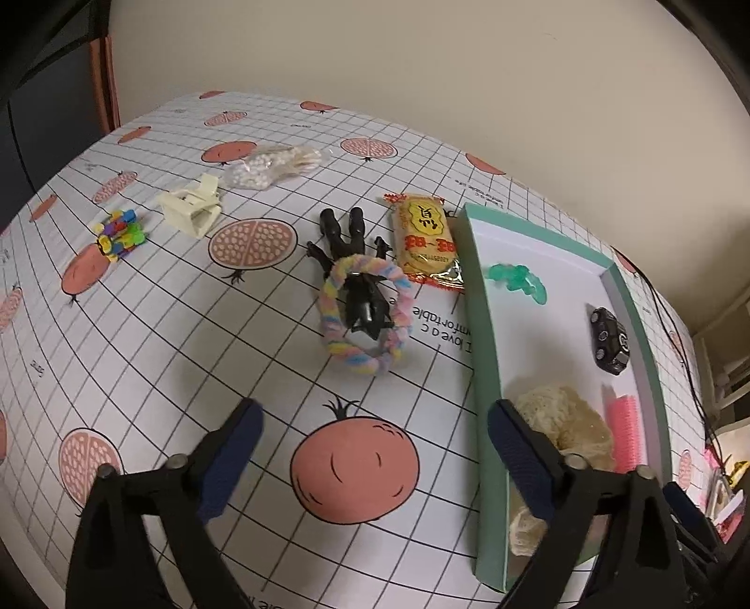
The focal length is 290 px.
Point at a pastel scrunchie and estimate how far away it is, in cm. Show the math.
Location: (394, 337)
Edge pixels: (360, 372), (369, 256)
Size in the image = sqrt((369 - 360)**2 + (372 - 256)**2) = 116 px
Actual size ~ 6.4 cm
Depth = focal length * actual size / size in the image = 290 * 6.4 / 116 = 16.0 cm
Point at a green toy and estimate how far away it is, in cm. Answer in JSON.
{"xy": [516, 278], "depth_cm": 21.8}
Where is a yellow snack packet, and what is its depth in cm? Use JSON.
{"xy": [425, 248], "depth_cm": 20.1}
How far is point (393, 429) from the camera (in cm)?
15.6
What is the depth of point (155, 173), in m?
0.239
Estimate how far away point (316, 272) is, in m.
0.202
